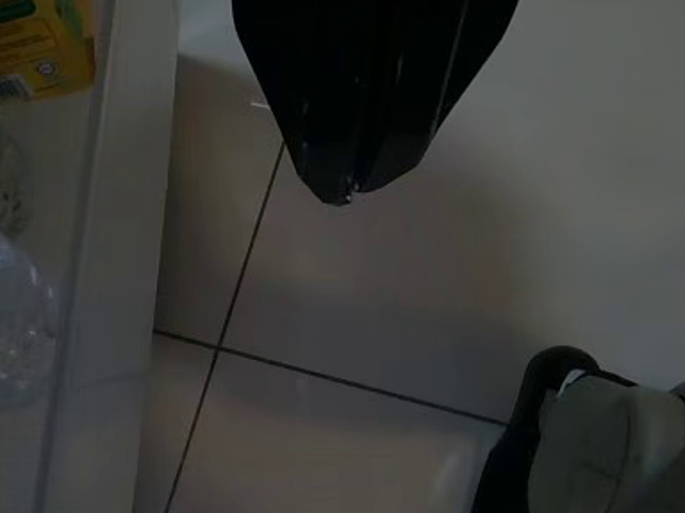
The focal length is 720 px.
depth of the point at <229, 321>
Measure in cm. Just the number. 66.0
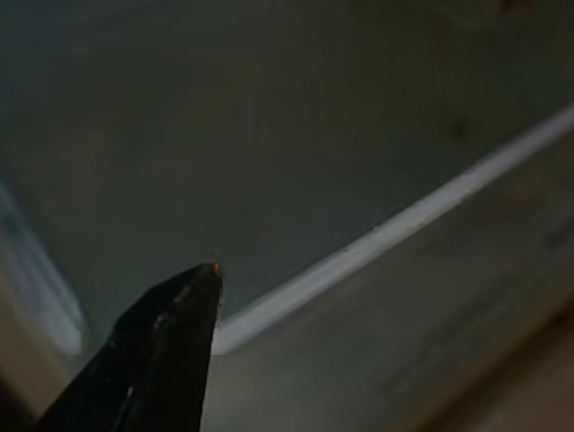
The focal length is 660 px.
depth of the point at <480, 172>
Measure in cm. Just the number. 36.1
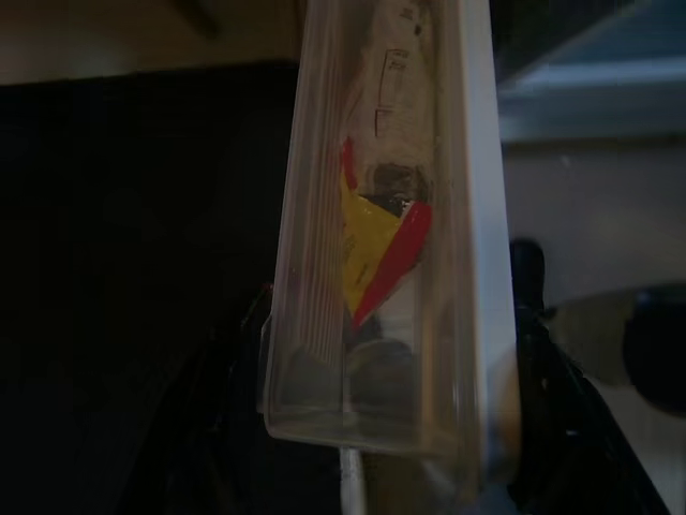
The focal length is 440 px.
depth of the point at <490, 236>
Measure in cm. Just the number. 8.9
